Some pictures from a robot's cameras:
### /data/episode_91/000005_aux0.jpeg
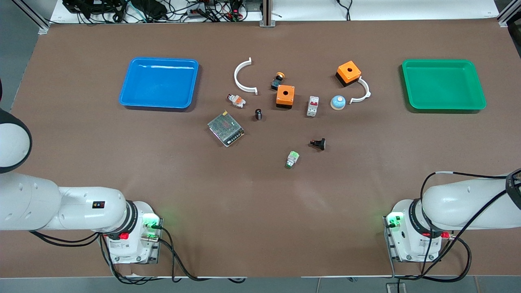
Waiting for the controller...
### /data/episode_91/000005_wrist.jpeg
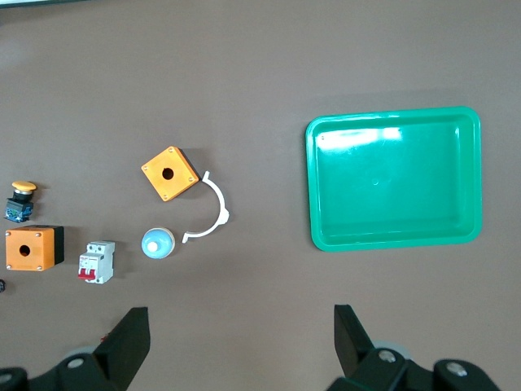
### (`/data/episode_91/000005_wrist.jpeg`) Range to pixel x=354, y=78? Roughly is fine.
Close to 618 mm.

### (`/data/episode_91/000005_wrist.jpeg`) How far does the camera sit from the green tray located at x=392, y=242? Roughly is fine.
Estimated at 617 mm.

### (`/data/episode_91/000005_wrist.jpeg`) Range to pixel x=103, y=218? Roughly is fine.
About 650 mm from the camera.

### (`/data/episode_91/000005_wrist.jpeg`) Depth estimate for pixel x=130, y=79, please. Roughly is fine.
It's 627 mm away.

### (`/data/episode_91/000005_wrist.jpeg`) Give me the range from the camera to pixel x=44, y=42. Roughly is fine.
625 mm.

